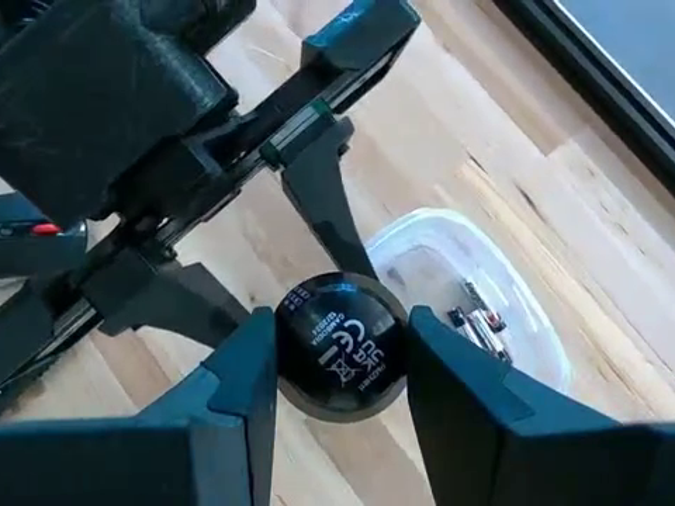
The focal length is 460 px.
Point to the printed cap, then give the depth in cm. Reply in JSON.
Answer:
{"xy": [343, 380], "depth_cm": 9.4}

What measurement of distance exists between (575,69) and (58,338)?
1.138ft

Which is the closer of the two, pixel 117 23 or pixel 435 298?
pixel 117 23

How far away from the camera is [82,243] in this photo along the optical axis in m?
0.27

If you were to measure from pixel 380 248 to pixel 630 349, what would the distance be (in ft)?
0.57

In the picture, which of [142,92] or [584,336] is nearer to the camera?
[142,92]

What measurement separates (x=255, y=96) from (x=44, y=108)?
21.8 centimetres

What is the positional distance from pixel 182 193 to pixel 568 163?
0.28 m

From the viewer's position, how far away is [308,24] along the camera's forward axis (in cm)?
31.9

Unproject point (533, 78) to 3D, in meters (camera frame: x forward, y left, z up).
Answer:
(0.323, -0.135, 0.122)

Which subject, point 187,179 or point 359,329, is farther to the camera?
point 187,179

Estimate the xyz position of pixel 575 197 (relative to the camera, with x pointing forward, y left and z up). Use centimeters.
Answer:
(31.6, -16.0, 3.7)

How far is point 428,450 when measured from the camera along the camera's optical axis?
3.47 inches

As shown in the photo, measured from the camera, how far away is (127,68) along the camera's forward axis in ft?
0.35

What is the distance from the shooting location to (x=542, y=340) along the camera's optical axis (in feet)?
0.98

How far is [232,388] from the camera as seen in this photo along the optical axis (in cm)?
6.6

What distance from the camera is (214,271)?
0.30 metres

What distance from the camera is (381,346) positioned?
96 millimetres
